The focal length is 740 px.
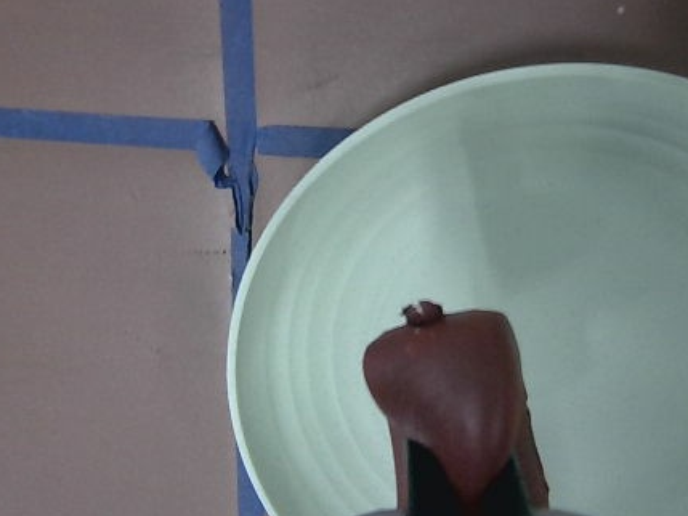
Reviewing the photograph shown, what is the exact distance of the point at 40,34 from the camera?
10.29 inches

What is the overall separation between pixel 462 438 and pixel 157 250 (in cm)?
16.8

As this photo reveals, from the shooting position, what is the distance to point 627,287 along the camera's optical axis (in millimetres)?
243

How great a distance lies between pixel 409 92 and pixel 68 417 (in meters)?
0.19

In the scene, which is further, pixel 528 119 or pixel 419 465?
pixel 528 119

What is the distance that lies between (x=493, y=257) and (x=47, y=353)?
0.18 meters

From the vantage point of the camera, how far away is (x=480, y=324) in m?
0.16

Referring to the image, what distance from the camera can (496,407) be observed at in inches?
5.74

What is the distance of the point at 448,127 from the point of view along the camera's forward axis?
22.8 centimetres

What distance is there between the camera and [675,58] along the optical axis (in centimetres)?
22.1

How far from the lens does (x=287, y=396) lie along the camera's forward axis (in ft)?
0.88

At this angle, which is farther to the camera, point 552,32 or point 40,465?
point 40,465

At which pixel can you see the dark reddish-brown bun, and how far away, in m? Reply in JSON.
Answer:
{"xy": [453, 383], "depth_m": 0.150}

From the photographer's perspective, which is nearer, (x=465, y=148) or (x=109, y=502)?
(x=465, y=148)

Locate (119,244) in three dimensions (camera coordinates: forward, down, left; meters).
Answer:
(0.281, -0.005, 0.082)

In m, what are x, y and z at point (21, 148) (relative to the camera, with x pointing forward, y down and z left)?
(0.277, -0.040, 0.116)

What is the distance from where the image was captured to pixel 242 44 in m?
0.25

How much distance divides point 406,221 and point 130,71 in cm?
10.8
